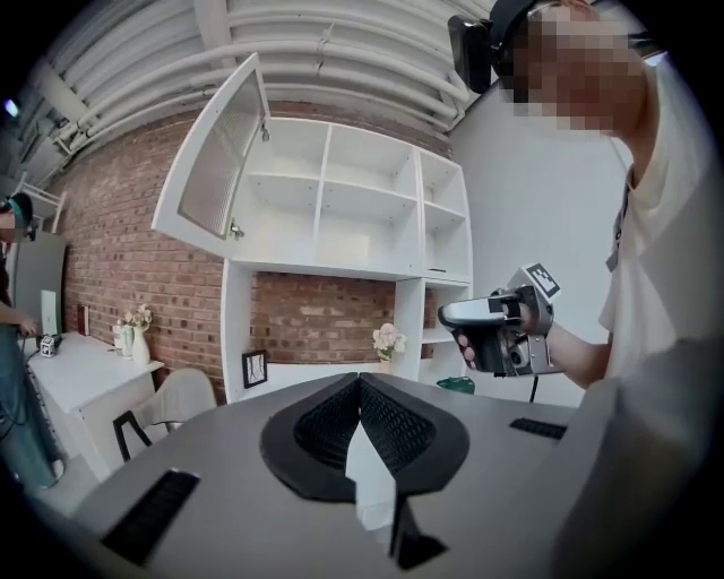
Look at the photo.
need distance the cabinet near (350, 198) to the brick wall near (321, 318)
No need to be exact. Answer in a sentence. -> It comes to 576 mm.
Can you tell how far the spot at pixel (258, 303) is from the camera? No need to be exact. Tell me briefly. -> Looks like 758 mm.
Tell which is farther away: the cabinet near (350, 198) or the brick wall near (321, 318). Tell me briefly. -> Probably the brick wall.
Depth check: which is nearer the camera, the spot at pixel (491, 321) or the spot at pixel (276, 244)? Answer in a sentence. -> It's the spot at pixel (491, 321).
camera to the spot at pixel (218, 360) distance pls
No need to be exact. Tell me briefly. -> 691 mm, roughly.
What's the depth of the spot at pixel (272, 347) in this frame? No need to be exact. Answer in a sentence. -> The depth is 768 mm.
